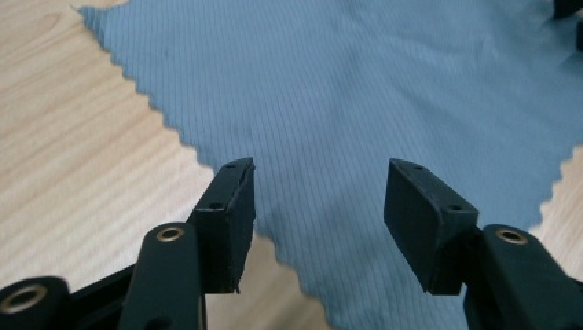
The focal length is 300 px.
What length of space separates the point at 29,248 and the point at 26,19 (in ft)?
0.460

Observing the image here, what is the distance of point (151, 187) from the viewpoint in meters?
0.124

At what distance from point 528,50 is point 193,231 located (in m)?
0.207

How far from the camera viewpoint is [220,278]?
0.240 ft

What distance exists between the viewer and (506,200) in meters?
0.126

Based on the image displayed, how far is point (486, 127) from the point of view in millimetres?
144

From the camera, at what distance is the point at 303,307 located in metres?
0.105

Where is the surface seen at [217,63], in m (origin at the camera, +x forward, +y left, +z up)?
(0.159, 0.039, 0.054)

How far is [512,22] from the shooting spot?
181 millimetres

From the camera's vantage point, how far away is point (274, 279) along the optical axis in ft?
0.357

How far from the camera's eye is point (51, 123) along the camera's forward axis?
0.138 metres

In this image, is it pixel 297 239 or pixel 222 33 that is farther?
pixel 222 33

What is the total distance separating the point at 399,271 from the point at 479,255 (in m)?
0.051

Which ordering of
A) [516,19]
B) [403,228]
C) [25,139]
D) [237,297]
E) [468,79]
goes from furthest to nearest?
[516,19] > [468,79] > [25,139] > [237,297] > [403,228]

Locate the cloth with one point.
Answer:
(358, 103)

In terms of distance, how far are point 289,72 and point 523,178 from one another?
12.1 centimetres

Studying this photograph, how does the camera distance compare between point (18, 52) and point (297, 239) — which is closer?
point (297, 239)

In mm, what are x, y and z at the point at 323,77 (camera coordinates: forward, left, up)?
(157, -17, 46)
